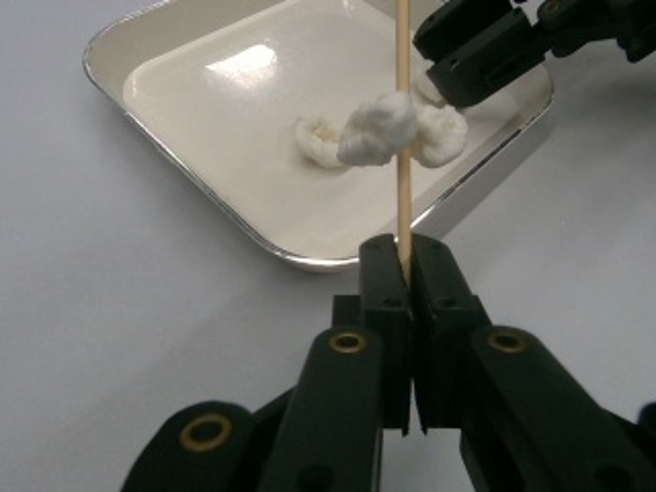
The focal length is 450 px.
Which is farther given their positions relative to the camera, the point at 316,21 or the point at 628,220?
the point at 316,21

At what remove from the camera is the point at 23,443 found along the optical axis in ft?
0.39

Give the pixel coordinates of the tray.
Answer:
(226, 185)

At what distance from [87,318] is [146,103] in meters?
0.09

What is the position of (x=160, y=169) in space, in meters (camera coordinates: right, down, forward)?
(-0.062, -0.029, 0.170)

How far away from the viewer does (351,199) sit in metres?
0.16

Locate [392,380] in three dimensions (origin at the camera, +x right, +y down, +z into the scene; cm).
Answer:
(1.1, 2.3, 7.5)

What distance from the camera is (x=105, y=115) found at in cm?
18.4

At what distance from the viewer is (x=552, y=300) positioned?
0.15 meters

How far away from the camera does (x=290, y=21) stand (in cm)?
22.1

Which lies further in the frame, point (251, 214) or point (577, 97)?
point (577, 97)

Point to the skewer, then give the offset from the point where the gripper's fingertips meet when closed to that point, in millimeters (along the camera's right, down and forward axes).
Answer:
[404,199], offset (-1, -17, -25)

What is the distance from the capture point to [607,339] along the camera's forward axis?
0.460 feet

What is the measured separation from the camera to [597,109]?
202mm

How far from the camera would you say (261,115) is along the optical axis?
0.606ft

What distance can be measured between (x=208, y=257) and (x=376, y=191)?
0.212 feet

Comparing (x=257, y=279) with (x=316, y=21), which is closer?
(x=257, y=279)

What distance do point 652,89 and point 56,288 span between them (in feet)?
0.89
